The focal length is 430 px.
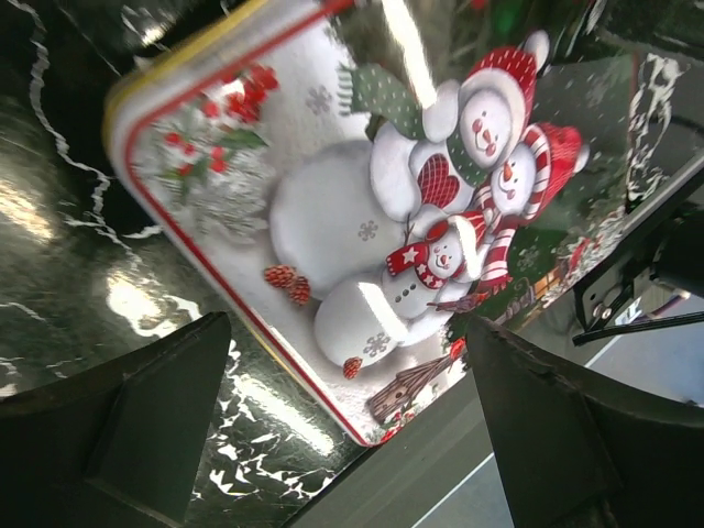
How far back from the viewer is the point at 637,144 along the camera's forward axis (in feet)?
0.96

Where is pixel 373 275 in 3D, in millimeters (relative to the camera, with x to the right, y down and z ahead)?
(7, 3, 144)

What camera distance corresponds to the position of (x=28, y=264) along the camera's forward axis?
152 millimetres

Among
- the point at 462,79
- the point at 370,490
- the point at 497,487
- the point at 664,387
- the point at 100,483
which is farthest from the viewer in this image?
the point at 664,387

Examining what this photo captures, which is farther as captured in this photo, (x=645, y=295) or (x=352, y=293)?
(x=645, y=295)

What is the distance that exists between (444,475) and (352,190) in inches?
12.38

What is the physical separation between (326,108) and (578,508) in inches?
4.10

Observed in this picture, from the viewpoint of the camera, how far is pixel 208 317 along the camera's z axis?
0.445 feet

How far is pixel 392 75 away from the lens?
11.5 centimetres

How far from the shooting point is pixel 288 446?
0.26 m

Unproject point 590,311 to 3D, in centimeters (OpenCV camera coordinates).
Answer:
(19.0, 3.5, 34.2)

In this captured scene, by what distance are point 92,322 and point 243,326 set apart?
0.06 m

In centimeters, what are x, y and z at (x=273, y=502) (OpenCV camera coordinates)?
(-5.2, 15.1, 27.5)

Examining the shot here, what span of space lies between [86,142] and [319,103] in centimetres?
8.9

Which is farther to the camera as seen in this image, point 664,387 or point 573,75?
point 664,387

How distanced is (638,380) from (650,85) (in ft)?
1.12

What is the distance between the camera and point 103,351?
179mm

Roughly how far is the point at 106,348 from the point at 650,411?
188 mm

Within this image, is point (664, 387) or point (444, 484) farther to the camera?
point (664, 387)

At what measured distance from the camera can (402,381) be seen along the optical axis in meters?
0.18

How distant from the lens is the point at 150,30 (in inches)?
5.50

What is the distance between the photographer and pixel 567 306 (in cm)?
33.6

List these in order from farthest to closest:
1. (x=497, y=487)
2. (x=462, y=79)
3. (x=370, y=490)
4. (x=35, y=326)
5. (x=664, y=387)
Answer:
(x=664, y=387) > (x=497, y=487) > (x=370, y=490) > (x=35, y=326) > (x=462, y=79)
